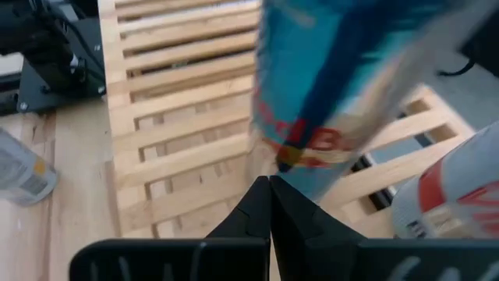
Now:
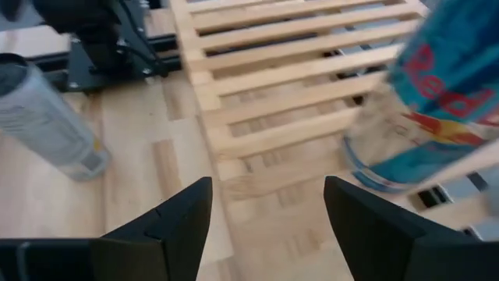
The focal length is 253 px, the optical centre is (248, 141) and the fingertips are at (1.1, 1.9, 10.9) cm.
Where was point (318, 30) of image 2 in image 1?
[243, 47]
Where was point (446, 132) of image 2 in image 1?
[293, 156]
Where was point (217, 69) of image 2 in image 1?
[138, 90]
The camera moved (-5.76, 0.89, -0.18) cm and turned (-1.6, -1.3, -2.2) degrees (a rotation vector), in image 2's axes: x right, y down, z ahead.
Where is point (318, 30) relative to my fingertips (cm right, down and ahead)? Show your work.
In image 1: (243, 47)
Lens distortion: small
Without the rotation = (243, 47) rotated by (1.6, 1.3, 2.2) degrees = (253, 39)
Parallax in x = 253 - 318 = -65 px
Pixels from centre = 253 - 248 = 5 px
Depth = (focal length * move right - pixels from centre * move ahead) / parallax = (253 * (-5.76) - 5 * (-0.18)) / (-65) = (-1457.28 - (-0.9)) / (-65) = -1456.38 / (-65) = 22.4 cm
Right of the camera = (x - centre x) * depth / focal length = (318 - 248) * 22.4 / 253 = 6.2 cm
Down from the camera = (y - centre y) * depth / focal length = (30 - 141) * 22.4 / 253 = -9.8 cm
From the fingertips = (right, down, depth) - fingertips = (6.2, -9.8, 22.4) - (1.1, 1.9, 10.9) = (5.1, -11.7, 11.5) cm
If I closed now, would that point be between the fingertips? no
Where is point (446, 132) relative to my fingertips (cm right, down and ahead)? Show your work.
In image 1: (293, 156)
Lens distortion: small
Without the rotation = (293, 156) rotated by (1.6, 1.3, 2.2) degrees = (298, 151)
Parallax in x = 298 - 446 = -148 px
Pixels from centre = 298 - 248 = 50 px
Depth = (focal length * move right - pixels from centre * move ahead) / parallax = (253 * (-5.76) - 50 * (-0.18)) / (-148) = (-1457.28 - (-9)) / (-148) = -1448.28 / (-148) = 9.8 cm
Right of the camera = (x - centre x) * depth / focal length = (446 - 248) * 9.8 / 253 = 7.7 cm
Down from the camera = (y - centre y) * depth / focal length = (132 - 141) * 9.8 / 253 = -0.3 cm
From the fingertips = (right, down, depth) - fingertips = (7.7, -0.3, 9.8) - (1.1, 1.9, 10.9) = (6.6, -2.2, -1.1) cm
If I closed now, would that point be between the fingertips? no
